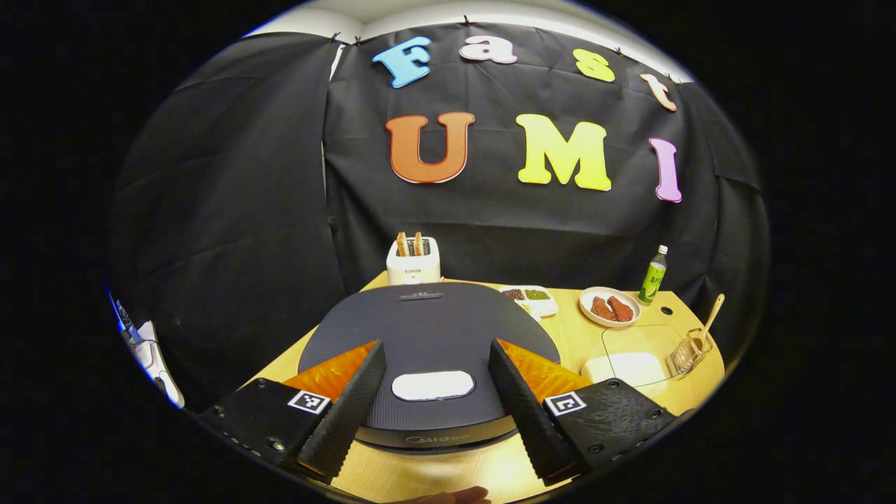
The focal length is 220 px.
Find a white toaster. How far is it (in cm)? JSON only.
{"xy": [413, 262], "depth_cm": 47.0}
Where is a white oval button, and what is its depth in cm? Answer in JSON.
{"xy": [432, 386], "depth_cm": 12.0}
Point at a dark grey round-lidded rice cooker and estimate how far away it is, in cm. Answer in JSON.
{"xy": [427, 336], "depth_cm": 17.8}
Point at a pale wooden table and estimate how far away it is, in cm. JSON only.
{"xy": [581, 343], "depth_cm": 38.3}
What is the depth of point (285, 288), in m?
0.67
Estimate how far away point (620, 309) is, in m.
0.46
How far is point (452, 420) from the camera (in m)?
0.09
